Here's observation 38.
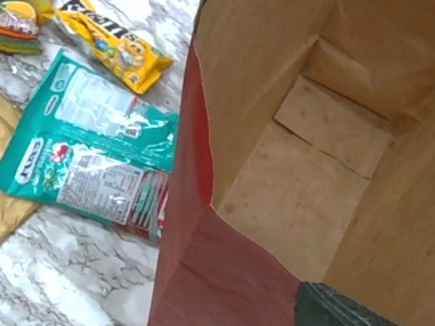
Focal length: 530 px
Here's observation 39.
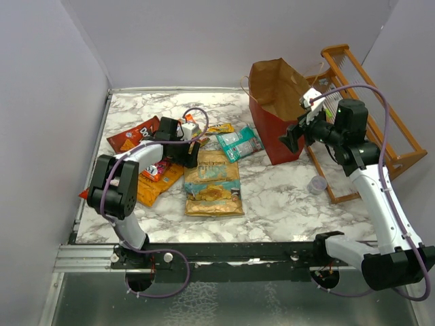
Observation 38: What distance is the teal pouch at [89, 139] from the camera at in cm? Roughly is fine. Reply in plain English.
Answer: The estimated depth of the teal pouch at [89, 139] from the camera is 43 centimetres.
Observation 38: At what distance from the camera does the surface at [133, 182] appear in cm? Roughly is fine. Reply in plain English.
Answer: From the lens, the surface at [133, 182] is about 43 centimetres away.
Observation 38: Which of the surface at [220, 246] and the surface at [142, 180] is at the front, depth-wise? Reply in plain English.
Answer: Of the surface at [220, 246] and the surface at [142, 180], the lower depth value goes to the surface at [220, 246].
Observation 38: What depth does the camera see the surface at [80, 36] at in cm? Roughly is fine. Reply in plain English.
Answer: The surface at [80, 36] lies at roughly 49 centimetres from the camera.
